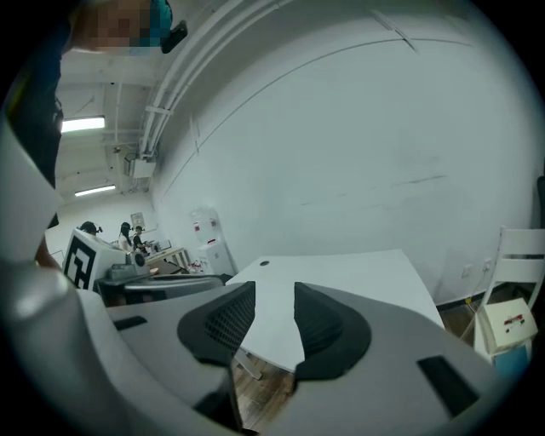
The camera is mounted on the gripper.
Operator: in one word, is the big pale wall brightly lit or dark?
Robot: bright
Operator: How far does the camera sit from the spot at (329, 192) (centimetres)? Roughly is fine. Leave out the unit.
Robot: 81
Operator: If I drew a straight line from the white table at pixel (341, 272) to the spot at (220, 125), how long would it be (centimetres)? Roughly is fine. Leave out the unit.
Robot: 171
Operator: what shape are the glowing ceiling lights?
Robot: long thin rectangles
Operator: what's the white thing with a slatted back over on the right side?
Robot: a chair
